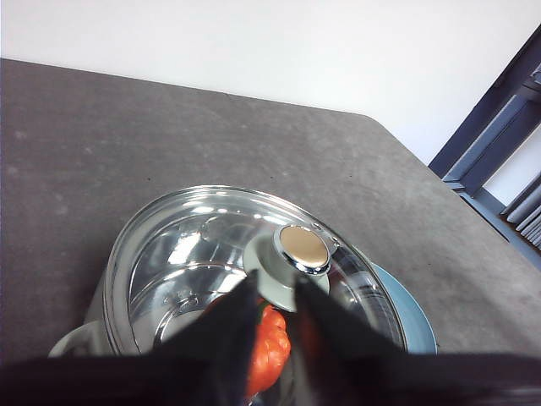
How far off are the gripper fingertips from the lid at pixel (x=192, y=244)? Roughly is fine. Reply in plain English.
The separation between the fingertips and the lid at pixel (x=192, y=244) measures 0.24m.
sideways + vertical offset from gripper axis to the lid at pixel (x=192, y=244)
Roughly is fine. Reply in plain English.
Aligning the claw with the lid at pixel (x=192, y=244) in gripper coordinates takes 0.08m to the left and 0.09m down.
